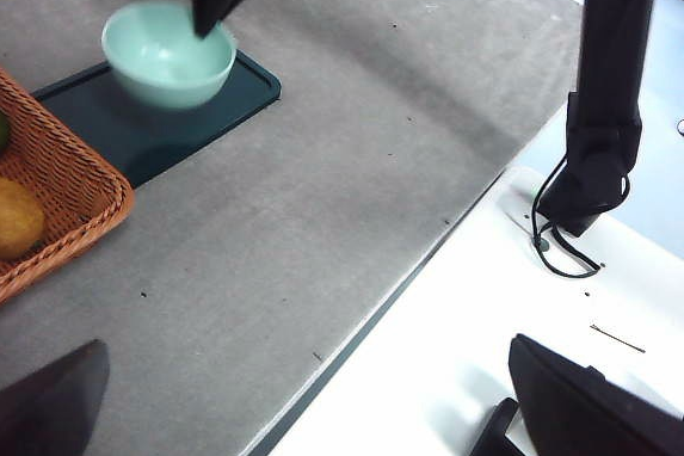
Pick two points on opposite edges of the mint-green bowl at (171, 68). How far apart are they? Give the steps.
Physical size ≈ 12.8 cm
Edge pixels: (105, 25), (224, 83)
Size in pixels = √((224 − 105)² + (83 − 25)²) = 132 px
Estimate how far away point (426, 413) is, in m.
0.46
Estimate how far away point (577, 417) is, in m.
0.09
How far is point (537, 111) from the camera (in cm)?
74.7
